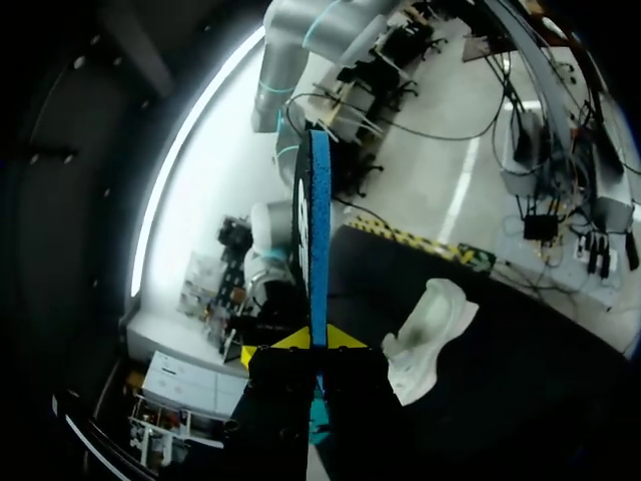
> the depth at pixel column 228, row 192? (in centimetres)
That's 271.7 cm.
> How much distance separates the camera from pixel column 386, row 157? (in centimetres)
The depth is 232.5 cm.
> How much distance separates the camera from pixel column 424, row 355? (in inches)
Looks like 11.7 in.
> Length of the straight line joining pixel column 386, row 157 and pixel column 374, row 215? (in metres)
Looks like 0.797 m.
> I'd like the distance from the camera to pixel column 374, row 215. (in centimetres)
217.6 cm.
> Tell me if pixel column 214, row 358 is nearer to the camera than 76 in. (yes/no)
No.
